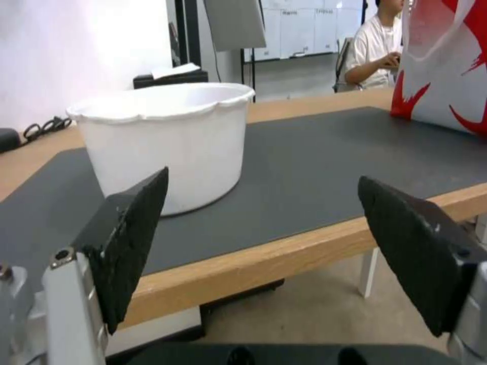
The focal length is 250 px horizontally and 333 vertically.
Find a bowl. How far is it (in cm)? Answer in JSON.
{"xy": [162, 137], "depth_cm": 25.6}
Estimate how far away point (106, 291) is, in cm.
8.3
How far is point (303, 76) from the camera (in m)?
3.276
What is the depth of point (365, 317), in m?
1.158
